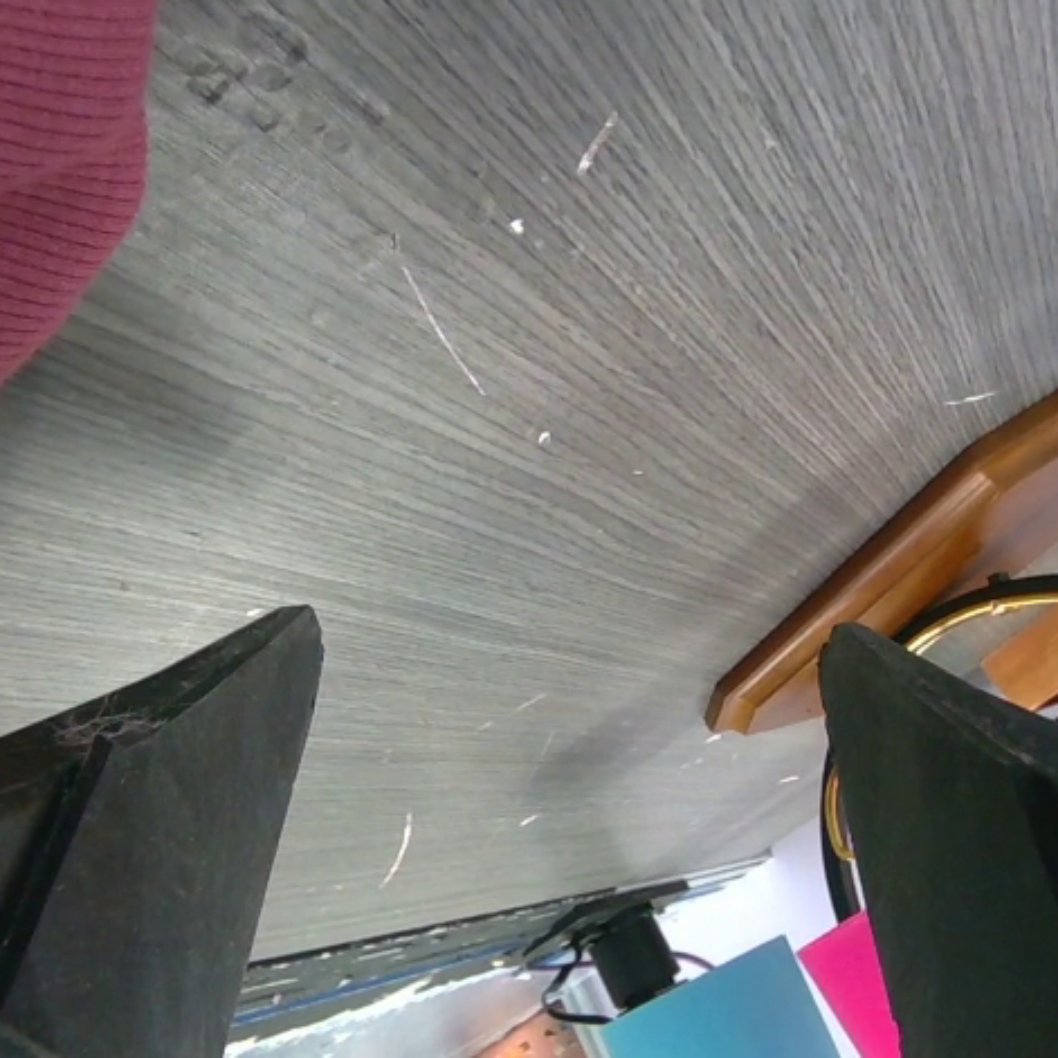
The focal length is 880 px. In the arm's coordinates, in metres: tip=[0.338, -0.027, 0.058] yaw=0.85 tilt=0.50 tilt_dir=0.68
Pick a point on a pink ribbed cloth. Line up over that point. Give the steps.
Pink ribbed cloth: at (3, 86)
Where the gripper would land: (452, 430)
Offset right in the picture: about -0.041 m
Offset up in the picture: about 0.094 m
Picture right, in the arm's axes = (cos(yaw), sin(yaw)) = (cos(0.85), sin(0.85)) = (0.660, 0.751)
Picture up, in the arm's axes = (-sin(yaw), cos(yaw)) = (-0.751, 0.660)
Move = offset right * picture right + offset up * picture up = -0.041 * (0.660, 0.751) + 0.094 * (-0.751, 0.660) = (-0.098, 0.031) m
Target = tip + move = (0.338, -0.027) + (-0.098, 0.031) = (0.240, 0.004) m
Distance to move = sqrt((-0.098)^2 + 0.031^2) = 0.103 m
Lined up already (within 0.02 m)? 0.103 >= 0.02, so no
